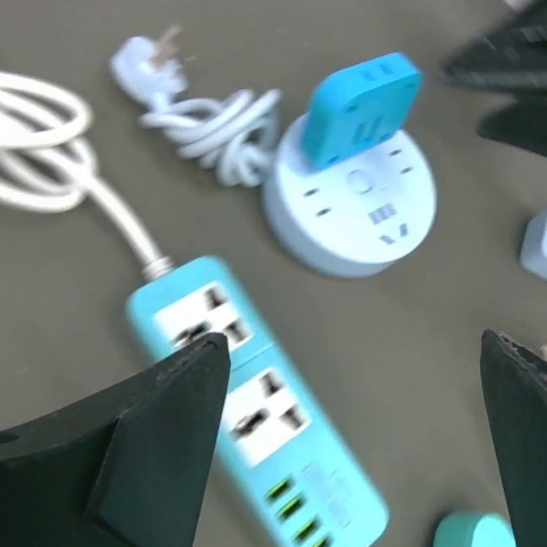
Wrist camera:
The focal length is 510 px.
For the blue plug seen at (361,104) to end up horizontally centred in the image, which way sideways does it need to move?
Left

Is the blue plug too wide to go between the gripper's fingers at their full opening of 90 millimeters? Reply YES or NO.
NO

